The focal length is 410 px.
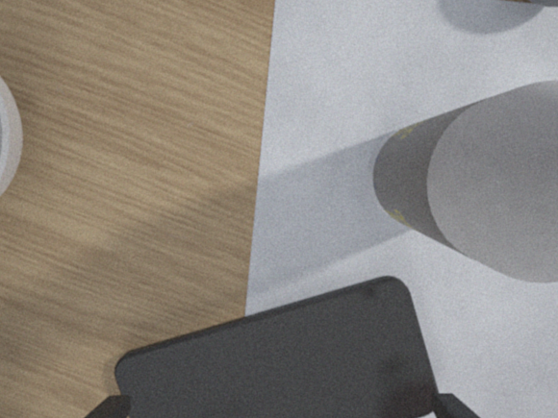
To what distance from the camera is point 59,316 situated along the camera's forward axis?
0.219 meters

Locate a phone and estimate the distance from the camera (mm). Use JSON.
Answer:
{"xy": [288, 370], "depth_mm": 209}

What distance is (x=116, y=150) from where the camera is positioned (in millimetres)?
209

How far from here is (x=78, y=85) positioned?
0.206m

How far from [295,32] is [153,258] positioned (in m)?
0.135

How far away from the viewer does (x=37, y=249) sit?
0.706 feet

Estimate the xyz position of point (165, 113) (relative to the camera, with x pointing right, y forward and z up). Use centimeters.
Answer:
(-5.7, 20.6, 4.8)

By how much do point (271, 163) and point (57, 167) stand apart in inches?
4.32

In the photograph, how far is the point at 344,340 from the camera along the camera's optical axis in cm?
20.7

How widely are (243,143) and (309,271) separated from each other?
2.90 inches

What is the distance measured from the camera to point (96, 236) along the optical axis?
21.4cm

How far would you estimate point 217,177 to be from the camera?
8.23 inches

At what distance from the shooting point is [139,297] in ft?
0.710

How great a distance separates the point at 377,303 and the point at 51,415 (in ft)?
0.608

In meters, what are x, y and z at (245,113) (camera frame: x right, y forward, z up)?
(-0.017, 0.205, 0.048)

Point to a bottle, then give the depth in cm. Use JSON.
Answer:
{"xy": [499, 181], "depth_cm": 8.6}
